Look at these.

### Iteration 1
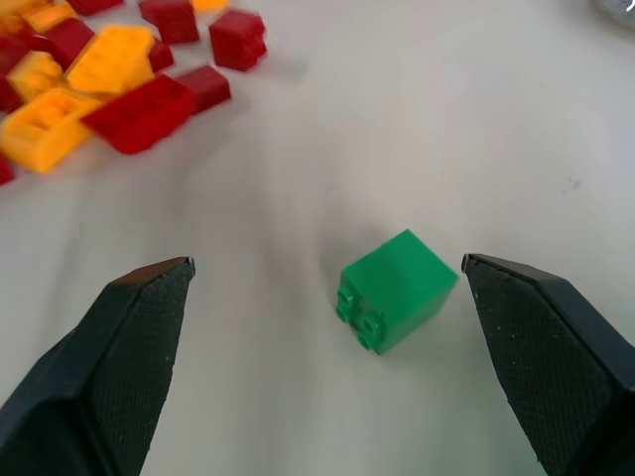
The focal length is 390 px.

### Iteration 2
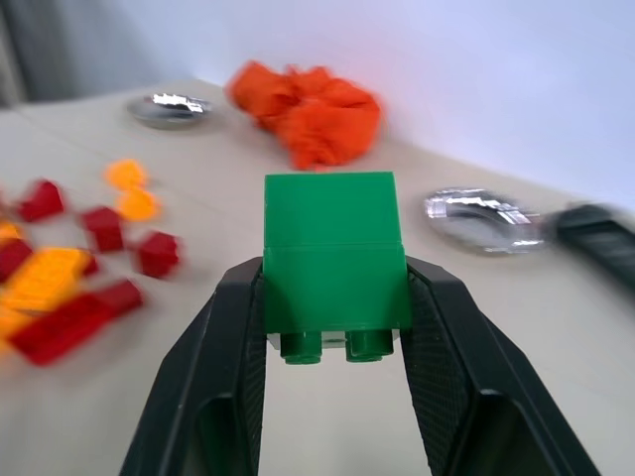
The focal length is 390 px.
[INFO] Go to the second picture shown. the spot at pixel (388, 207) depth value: 9.5 cm
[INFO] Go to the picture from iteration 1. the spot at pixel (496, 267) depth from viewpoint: 8.9 cm
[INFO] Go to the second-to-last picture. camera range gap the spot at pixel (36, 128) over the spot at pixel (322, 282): 3.8 cm
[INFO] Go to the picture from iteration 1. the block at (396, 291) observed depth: 14.4 cm
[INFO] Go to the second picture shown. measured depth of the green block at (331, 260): 8.9 cm
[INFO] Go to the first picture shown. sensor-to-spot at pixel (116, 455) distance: 6.1 cm
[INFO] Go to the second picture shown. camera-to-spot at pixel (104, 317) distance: 30.2 cm
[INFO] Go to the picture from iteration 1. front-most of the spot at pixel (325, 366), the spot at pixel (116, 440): the spot at pixel (116, 440)
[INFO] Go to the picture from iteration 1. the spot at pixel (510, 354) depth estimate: 8.0 cm
